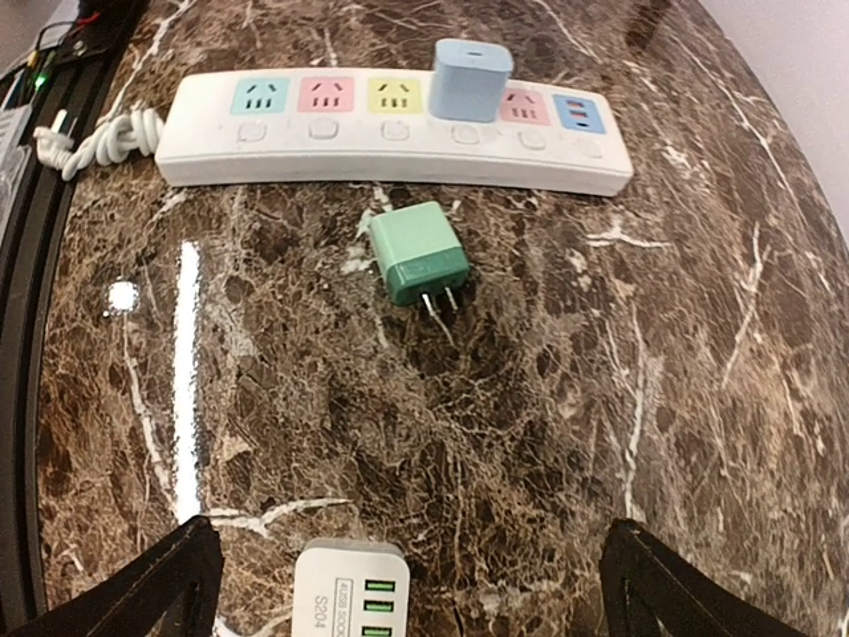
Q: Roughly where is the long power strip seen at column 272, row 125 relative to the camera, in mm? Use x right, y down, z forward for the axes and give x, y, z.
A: -81, -113, 241
